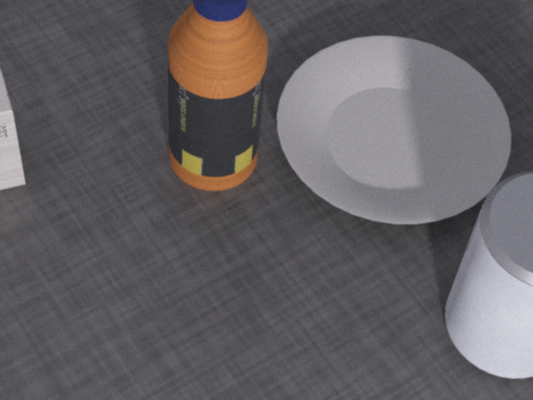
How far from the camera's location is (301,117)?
79.5cm

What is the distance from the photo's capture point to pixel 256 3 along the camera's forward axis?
2.836 feet

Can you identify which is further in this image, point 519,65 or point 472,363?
point 519,65

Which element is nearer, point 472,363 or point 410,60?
point 472,363

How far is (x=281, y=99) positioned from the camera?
796 millimetres

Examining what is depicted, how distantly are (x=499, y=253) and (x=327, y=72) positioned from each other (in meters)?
0.228

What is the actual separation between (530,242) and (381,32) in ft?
0.872

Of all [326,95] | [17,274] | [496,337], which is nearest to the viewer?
[496,337]

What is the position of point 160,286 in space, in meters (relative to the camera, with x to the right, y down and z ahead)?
(-0.063, 0.051, 0.735)

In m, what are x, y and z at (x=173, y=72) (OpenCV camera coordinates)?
(-0.052, -0.072, 0.702)

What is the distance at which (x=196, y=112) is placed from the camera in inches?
28.04

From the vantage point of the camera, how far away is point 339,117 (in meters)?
0.808

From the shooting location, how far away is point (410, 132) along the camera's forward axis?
0.805 m

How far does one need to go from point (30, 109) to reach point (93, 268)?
0.127 metres

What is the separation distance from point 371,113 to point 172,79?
0.160m

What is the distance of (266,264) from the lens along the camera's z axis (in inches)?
29.45

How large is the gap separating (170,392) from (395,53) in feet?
0.920

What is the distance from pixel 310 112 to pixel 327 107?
0.58 inches

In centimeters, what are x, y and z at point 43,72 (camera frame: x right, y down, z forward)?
(-14.7, -8.4, 81.9)

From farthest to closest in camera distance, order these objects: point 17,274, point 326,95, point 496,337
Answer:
point 326,95 > point 17,274 > point 496,337

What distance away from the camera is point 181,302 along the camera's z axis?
2.395ft

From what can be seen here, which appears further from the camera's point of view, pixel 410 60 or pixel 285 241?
pixel 410 60

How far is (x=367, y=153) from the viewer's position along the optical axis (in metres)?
0.794
